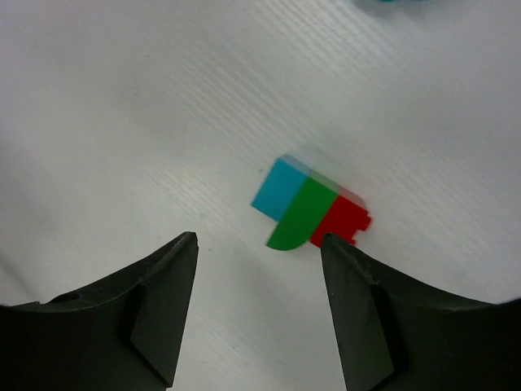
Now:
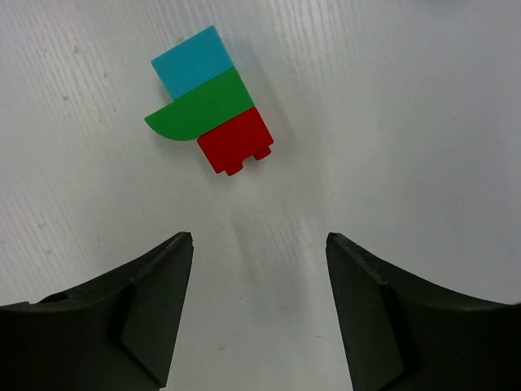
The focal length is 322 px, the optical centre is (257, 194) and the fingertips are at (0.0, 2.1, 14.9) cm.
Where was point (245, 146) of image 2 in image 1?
[348, 227]
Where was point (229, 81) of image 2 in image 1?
[311, 187]
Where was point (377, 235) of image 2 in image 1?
out of view
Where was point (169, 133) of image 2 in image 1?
[287, 245]
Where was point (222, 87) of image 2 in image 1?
[308, 194]
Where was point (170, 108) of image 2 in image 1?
[279, 229]
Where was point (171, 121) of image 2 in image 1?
[284, 237]
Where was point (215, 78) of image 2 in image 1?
[299, 191]
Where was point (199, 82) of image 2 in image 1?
[290, 200]
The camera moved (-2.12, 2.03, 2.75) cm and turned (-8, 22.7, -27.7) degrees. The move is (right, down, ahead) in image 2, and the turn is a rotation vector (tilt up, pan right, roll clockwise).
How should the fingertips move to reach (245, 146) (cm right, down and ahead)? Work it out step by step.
Match in image 1: (348, 227)
Lens distortion: small
Corrected for the turn = (348, 227) rotated by (8, -22.7, 27.7) degrees = (208, 190)
Shift in y = 190 - 146 = 44 px
Pixels from centre = 190 - 194 = -4 px
Depth = (focal length * move down - pixels from centre * move ahead) / shift = (322 * 2.03 - (-4) * 2.75) / 44 = (653.66 - (-11)) / 44 = 664.66 / 44 = 15.1 cm
Right of the camera = (x - centre x) * depth / focal length = (245 - 257) * 15.1 / 322 = -0.6 cm
Down from the camera = (y - centre y) * depth / focal length = (146 - 194) * 15.1 / 322 = -2.3 cm
From the fingertips = (right, down, depth) - fingertips = (-0.6, -2.3, 15.1) - (0.0, 2.1, 14.9) = (-0.6, -4.4, 0.2) cm
Is that point where the fingertips would close? no
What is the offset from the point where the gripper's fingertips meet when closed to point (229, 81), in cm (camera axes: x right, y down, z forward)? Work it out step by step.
Match in image 1: (311, 187)
Lens distortion: small
Corrected for the turn = (311, 187) rotated by (8, -22.7, 27.7) degrees = (194, 138)
Shift in y = 138 - 81 = 57 px
Pixels from centre = 138 - 194 = -56 px
Depth = (focal length * move down - pixels from centre * move ahead) / shift = (322 * 2.03 - (-56) * 2.75) / 57 = (653.66 - (-154)) / 57 = 807.66 / 57 = 14.2 cm
Right of the camera = (x - centre x) * depth / focal length = (229 - 257) * 14.2 / 322 = -1.2 cm
Down from the camera = (y - centre y) * depth / focal length = (81 - 194) * 14.2 / 322 = -5.0 cm
From the fingertips = (right, down, depth) - fingertips = (-1.2, -5.0, 14.2) - (0.0, 2.1, 14.9) = (-1.2, -7.1, -0.7) cm
Is that point where the fingertips would close? no
